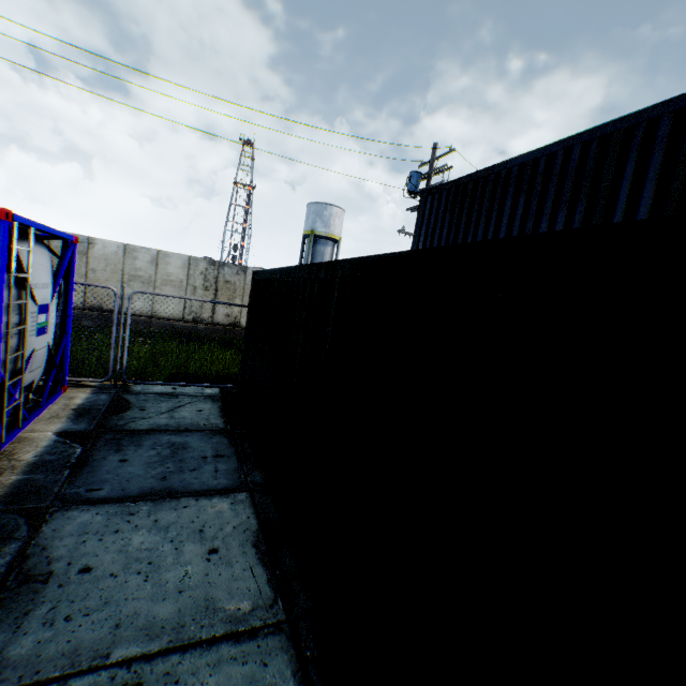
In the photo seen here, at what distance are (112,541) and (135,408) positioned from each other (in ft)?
12.2

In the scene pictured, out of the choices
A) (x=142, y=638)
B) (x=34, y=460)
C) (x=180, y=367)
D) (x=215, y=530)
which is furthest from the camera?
(x=180, y=367)

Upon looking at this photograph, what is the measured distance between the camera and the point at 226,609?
2766 mm

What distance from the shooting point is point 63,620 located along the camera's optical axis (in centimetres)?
248

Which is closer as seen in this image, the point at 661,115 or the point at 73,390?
the point at 661,115

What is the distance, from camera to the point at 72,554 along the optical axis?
3043 mm

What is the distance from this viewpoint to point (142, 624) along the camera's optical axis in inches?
100.0

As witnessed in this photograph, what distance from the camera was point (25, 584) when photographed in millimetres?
2697

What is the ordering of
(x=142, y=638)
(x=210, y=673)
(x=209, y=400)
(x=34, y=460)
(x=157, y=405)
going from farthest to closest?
(x=209, y=400)
(x=157, y=405)
(x=34, y=460)
(x=142, y=638)
(x=210, y=673)

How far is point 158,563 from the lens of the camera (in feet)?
10.2

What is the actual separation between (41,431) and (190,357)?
226 inches

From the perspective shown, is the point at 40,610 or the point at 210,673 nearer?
the point at 210,673

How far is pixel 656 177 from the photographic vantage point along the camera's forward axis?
4.68m

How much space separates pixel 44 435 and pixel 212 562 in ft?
12.0

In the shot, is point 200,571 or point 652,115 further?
point 652,115

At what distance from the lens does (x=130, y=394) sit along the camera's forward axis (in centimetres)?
717

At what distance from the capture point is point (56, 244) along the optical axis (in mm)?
13211

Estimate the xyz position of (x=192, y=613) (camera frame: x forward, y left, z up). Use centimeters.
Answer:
(268, 118, -212)

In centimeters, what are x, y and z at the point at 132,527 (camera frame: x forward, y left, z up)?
(348, 213, -187)

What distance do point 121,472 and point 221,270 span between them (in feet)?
41.7

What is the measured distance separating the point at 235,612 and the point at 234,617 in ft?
0.15

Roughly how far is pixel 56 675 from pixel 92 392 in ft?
19.4

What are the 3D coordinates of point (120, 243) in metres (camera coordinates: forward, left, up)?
(14.04, 9.10, 4.06)
